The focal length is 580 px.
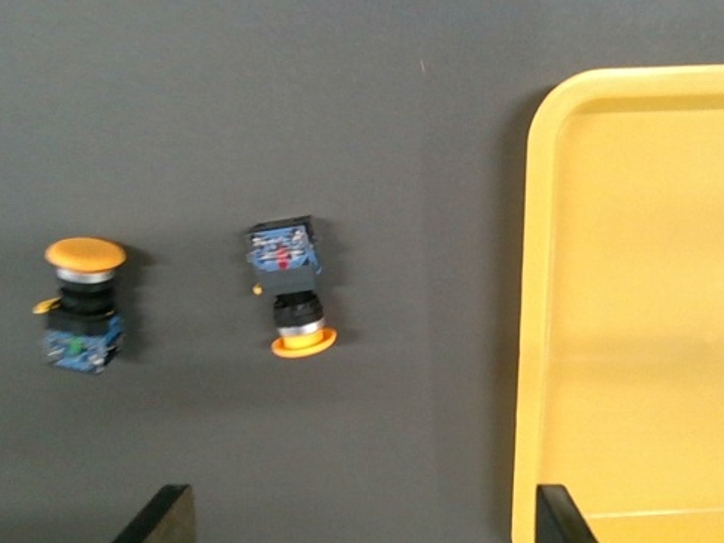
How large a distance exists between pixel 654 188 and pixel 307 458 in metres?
0.284

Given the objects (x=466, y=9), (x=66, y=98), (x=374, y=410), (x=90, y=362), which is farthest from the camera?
(x=374, y=410)

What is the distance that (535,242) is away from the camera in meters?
0.316

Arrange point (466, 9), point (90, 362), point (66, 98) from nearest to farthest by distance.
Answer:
point (466, 9) < point (66, 98) < point (90, 362)

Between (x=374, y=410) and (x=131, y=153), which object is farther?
(x=374, y=410)

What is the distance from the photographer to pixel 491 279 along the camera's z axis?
35.7 cm

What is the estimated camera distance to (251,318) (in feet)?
1.220

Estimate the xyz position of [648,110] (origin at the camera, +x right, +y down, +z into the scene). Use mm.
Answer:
(160, -90, 321)

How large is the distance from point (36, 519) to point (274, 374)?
0.215 metres

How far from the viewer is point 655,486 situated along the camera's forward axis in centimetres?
39.9

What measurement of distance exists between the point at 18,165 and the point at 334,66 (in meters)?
0.191

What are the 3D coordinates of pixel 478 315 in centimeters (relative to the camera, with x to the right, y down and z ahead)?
(7.4, 2.8, 36.5)

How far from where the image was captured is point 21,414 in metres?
0.397

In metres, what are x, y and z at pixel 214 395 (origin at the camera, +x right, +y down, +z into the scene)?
(-0.098, 0.083, 0.389)

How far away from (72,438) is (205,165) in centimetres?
21.4

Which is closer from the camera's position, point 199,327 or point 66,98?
point 66,98

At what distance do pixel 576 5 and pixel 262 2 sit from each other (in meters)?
0.167

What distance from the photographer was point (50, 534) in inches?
16.76

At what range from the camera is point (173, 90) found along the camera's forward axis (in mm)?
331

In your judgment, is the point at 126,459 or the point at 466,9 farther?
the point at 126,459

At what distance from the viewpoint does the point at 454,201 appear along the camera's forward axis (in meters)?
0.344

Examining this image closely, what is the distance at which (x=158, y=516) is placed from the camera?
0.132 metres

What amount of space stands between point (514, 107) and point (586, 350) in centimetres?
16.0
